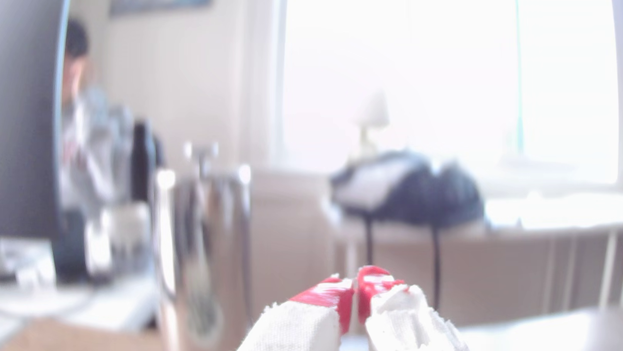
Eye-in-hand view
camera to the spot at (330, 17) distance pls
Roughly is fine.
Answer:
103 centimetres
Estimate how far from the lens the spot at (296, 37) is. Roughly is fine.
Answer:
103 centimetres
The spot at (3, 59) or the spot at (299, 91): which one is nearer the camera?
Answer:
the spot at (3, 59)
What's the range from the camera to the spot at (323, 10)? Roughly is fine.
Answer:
102 centimetres
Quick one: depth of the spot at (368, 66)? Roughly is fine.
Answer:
105 centimetres
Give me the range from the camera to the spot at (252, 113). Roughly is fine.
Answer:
102 centimetres
